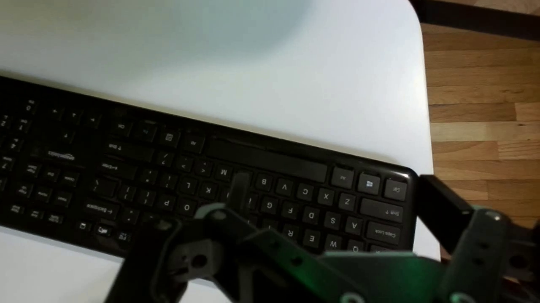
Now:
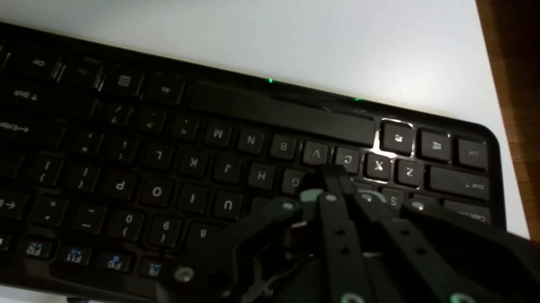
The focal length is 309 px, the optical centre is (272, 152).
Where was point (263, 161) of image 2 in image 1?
[251, 190]
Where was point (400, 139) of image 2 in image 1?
[343, 178]
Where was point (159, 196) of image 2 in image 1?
[188, 210]
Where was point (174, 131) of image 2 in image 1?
[198, 170]
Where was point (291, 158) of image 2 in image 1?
[268, 189]
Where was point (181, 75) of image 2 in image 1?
[203, 132]
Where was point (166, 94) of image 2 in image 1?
[193, 145]
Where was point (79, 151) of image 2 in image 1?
[144, 181]
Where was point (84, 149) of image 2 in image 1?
[147, 180]
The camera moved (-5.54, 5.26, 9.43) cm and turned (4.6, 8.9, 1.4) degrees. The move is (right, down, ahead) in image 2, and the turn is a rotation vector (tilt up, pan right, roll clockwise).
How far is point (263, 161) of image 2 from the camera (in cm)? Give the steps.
Match in image 1: (251, 190)
Lens distortion: small
Without the rotation = (251, 190) rotated by (-4.6, -8.9, -1.4) degrees = (203, 218)
Parallax in x = 203 - 263 = -60 px
Pixels from centre = 203 - 272 = -69 px
Depth = (focal length * move right - pixels from centre * move ahead) / parallax = (309 * (-5.54) - (-69) * 9.43) / (-60) = (-1711.86 - (-650.67)) / (-60) = -1061.19 / (-60) = 17.7 cm
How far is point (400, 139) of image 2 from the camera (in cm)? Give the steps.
Match in image 1: (343, 178)
Lens distortion: small
Without the rotation = (343, 178) rotated by (-4.6, -8.9, -1.4) degrees = (295, 201)
Parallax in x = 295 - 400 = -105 px
Pixels from centre = 295 - 272 = 23 px
Depth = (focal length * move right - pixels from centre * move ahead) / parallax = (309 * (-5.54) - 23 * 9.43) / (-105) = (-1711.86 - 216.89) / (-105) = -1928.75 / (-105) = 18.4 cm
